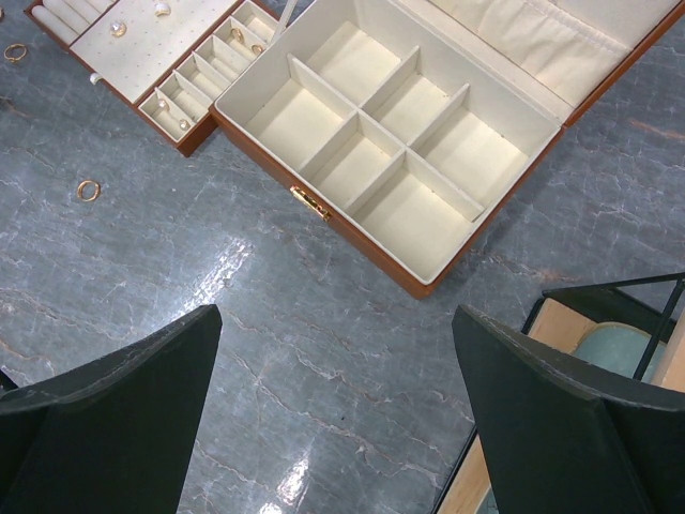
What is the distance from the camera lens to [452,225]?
0.370 metres

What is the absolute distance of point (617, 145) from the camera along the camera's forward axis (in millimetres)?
382

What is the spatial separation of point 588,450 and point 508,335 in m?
0.042

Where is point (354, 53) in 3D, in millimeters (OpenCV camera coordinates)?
(14, -197, 400)

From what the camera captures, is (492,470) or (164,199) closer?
(492,470)

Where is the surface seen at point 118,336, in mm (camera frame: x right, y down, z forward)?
(-197, 70, 368)

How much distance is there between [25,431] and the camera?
0.059 metres

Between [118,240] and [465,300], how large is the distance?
317mm

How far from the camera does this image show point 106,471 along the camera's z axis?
7.9 centimetres

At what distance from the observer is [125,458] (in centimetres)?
8.6

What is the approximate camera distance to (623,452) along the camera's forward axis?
6.1 cm

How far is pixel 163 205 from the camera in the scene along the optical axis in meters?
0.386

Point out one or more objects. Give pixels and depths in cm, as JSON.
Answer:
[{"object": "wooden box", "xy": [385, 140], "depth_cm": 36.0}]

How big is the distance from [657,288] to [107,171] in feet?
1.668

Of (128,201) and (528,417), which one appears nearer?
(528,417)

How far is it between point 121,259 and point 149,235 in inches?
1.31

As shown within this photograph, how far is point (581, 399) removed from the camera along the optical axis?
0.072 m

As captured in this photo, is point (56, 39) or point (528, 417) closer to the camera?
point (528, 417)
